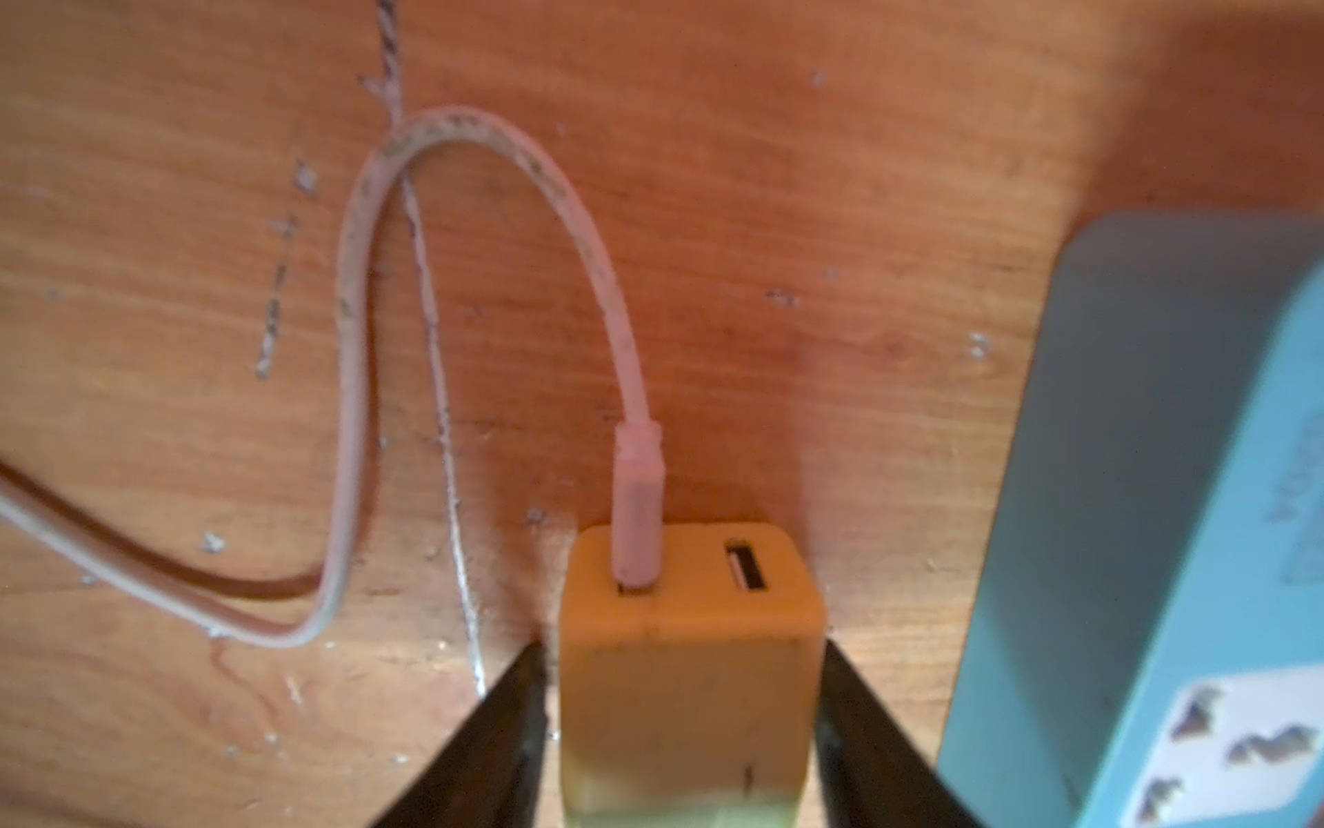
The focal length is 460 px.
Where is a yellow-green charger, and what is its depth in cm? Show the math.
Location: (687, 711)
Edges: (556, 675), (821, 675)
Size in pixels = 821 − 556 = 265 px
True size ≈ 4.0 cm
Depth = focal length × true size / size in pixels = 460 × 4.0 / 265 = 6.9 cm
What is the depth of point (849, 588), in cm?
9.7
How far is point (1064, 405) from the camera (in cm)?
7.8
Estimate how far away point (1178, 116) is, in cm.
7.3
